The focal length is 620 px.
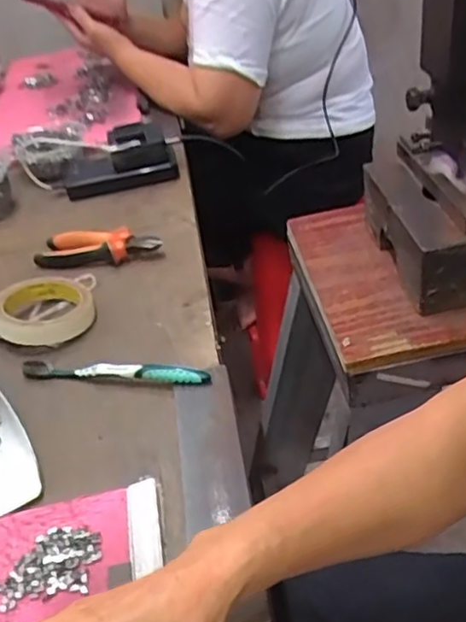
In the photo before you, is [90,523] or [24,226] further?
[24,226]

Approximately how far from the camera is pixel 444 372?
2.052 ft

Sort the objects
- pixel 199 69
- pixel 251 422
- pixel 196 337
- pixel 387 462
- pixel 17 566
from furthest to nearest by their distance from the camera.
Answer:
pixel 251 422 > pixel 199 69 > pixel 196 337 > pixel 17 566 > pixel 387 462

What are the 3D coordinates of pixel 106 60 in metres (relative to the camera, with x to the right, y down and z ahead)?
(-0.239, -0.475, 1.276)

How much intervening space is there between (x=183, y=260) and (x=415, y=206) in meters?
0.27

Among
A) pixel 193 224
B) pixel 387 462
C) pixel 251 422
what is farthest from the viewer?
pixel 251 422

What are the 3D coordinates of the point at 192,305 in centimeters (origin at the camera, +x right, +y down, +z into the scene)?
(-4.1, -0.4, 65.2)

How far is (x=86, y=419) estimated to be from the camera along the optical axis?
54.1 cm

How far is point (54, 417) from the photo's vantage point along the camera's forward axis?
542 millimetres

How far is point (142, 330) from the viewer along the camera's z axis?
0.64 m

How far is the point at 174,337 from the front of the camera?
62.1 cm

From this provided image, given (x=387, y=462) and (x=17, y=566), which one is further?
(x=17, y=566)

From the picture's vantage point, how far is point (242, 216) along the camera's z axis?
45.61 inches

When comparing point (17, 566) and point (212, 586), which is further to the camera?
point (17, 566)

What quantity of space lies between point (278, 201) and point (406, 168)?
1.536 ft

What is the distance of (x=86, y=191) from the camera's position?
901mm

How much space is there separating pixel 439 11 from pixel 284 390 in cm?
57.0

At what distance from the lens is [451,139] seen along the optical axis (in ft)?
1.97

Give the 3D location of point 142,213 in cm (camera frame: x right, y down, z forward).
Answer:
(-11.6, -12.4, 83.4)

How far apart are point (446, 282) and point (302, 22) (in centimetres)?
65.5

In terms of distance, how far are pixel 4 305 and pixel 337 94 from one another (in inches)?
29.86

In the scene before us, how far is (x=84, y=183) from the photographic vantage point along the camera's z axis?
35.72 inches
